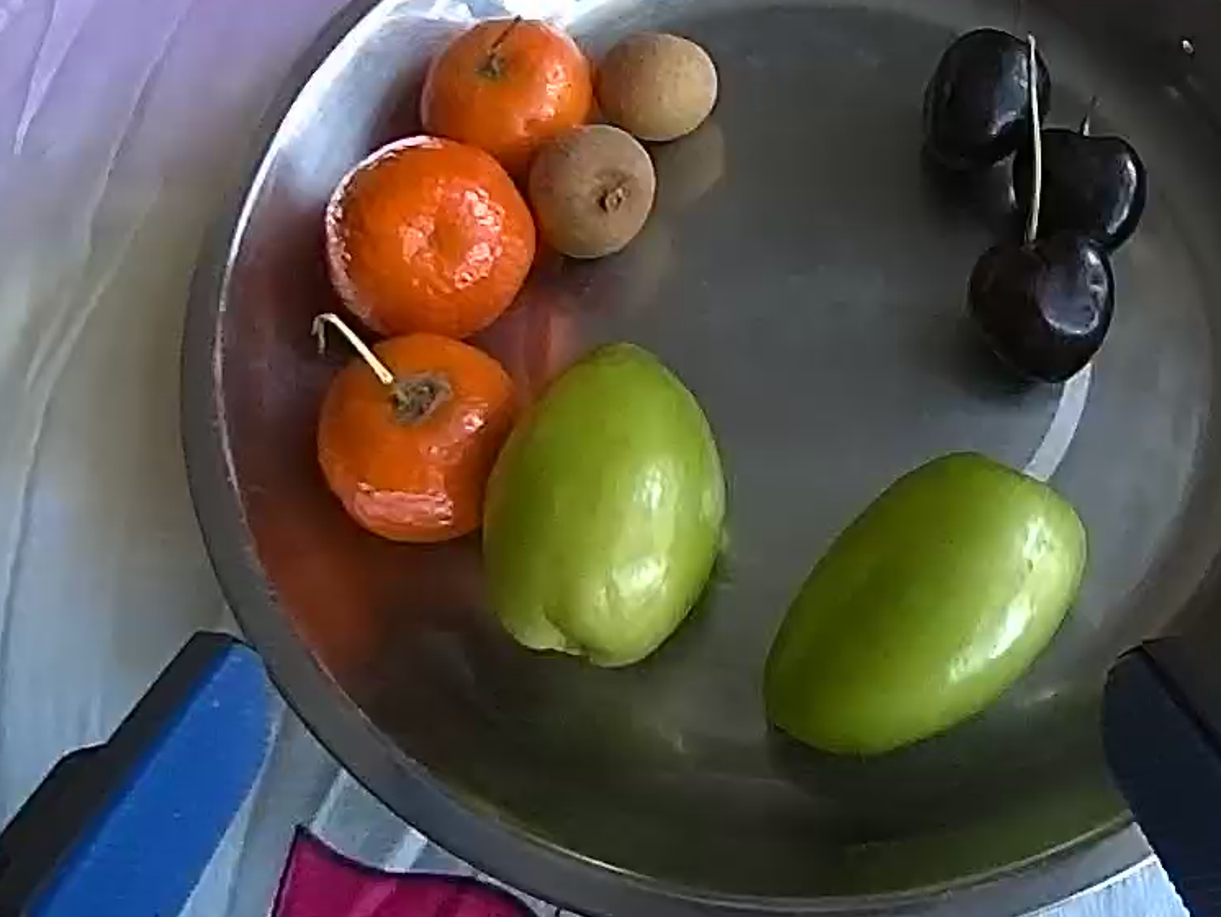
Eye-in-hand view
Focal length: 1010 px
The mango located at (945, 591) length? 53 millimetres.
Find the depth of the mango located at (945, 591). 139 millimetres.
